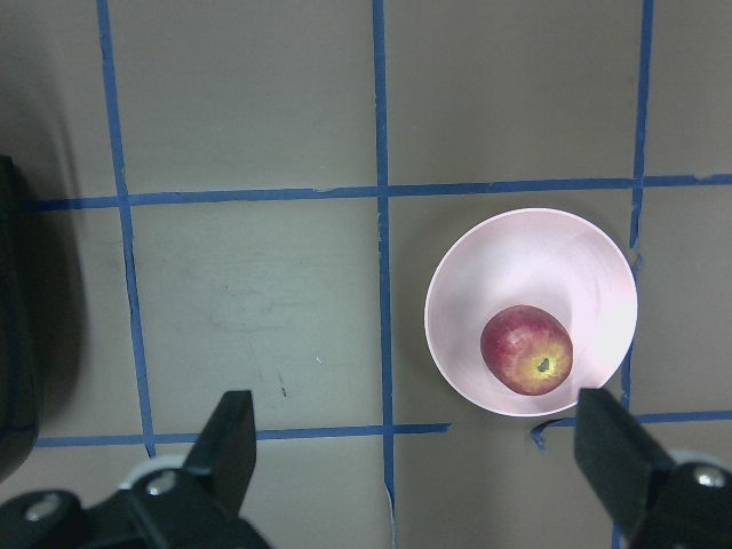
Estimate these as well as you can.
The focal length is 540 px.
### teleop here, will the plate fit between the pads at 8.2 cm open? (yes/no)
No

### how wide would u say the apple is
[centimetres] No need to be exact. Leave out the unit.
8

